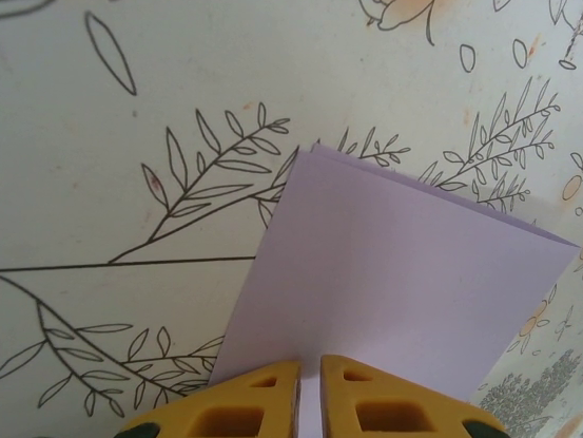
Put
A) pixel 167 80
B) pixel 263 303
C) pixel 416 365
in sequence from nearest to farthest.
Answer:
pixel 167 80
pixel 263 303
pixel 416 365

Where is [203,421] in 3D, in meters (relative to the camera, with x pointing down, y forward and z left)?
(0.035, 0.071, 0.015)

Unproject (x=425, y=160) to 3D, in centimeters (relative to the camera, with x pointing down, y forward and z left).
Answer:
(-1.2, 8.3, -2.7)

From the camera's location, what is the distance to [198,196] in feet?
0.204

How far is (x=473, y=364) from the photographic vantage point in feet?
0.445

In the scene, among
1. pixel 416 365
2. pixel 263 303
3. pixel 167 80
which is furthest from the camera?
pixel 416 365

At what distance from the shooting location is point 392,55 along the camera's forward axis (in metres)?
0.068

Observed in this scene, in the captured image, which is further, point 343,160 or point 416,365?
point 416,365

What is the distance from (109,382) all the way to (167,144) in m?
0.042

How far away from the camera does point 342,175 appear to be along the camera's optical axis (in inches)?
2.89

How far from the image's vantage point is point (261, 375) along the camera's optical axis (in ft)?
0.265

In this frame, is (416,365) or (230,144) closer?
(230,144)

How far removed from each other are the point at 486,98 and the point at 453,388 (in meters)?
0.099

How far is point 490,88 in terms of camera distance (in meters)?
0.083

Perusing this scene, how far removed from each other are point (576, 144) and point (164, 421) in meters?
0.119

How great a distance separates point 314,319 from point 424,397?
2.7 centimetres

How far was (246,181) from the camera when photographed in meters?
0.065

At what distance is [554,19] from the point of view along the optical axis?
0.275 feet

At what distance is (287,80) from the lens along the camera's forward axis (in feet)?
0.200

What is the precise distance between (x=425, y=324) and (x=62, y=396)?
8.4cm

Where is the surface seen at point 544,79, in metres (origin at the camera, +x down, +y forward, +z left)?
(-0.031, 0.091, -0.057)

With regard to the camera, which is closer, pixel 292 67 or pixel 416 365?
pixel 292 67
